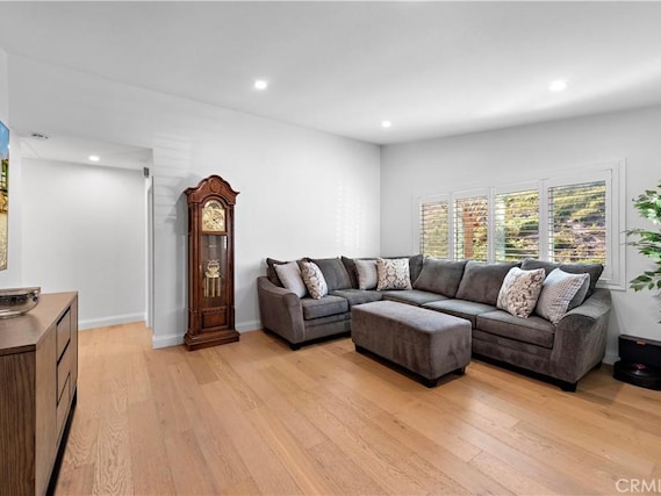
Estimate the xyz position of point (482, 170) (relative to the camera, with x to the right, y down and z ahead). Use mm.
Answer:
(2013, -1036, 4176)

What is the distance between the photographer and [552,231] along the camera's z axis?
3585mm

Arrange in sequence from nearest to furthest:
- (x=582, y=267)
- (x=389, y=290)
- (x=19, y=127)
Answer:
(x=19, y=127)
(x=582, y=267)
(x=389, y=290)

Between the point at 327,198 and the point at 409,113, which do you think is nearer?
the point at 409,113

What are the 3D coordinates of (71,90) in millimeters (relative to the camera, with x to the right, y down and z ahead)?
(-2436, -1481, 2727)

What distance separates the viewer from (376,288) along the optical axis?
4366 millimetres

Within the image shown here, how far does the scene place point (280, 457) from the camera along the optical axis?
1.70m

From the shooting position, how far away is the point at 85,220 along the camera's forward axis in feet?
12.3

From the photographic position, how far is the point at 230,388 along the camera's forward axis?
2429mm

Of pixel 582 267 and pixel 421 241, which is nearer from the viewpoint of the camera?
pixel 582 267

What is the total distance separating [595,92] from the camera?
2.93m

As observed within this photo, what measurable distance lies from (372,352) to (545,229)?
2.46 metres

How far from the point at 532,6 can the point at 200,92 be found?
2921mm

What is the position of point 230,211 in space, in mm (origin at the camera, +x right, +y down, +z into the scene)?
(-1172, -417, 3482)

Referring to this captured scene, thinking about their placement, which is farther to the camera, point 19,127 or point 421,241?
point 421,241

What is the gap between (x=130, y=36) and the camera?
2230mm

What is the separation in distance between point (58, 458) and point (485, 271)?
4.00 metres

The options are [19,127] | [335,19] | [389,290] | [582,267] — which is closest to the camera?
[335,19]

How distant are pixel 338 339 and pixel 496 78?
3113mm

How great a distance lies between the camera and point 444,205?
4586 mm

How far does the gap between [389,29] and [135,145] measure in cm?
268

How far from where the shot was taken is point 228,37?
2255 millimetres

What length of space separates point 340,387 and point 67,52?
3.59 metres
